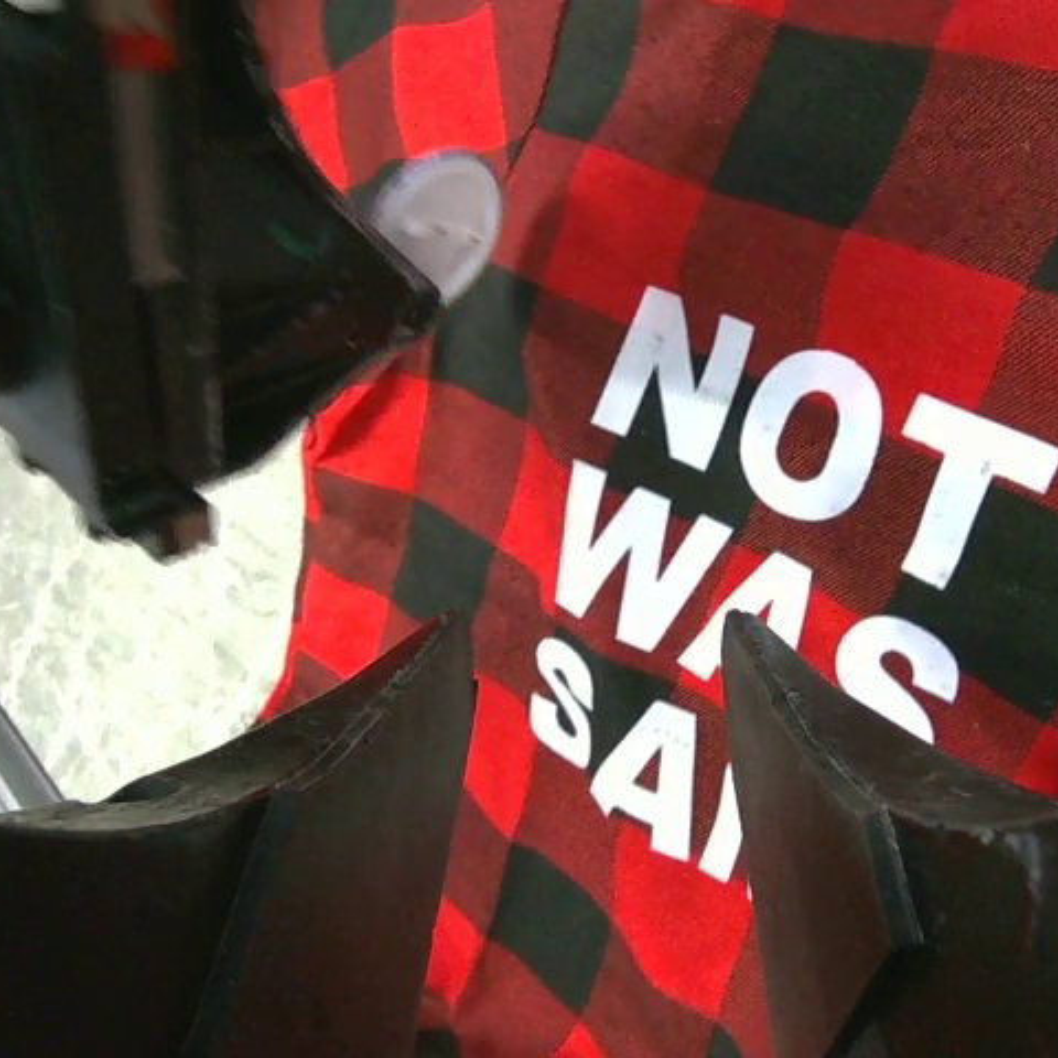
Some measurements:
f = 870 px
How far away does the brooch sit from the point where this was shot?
about 7.9 inches

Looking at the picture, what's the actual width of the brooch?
about 1.1 inches

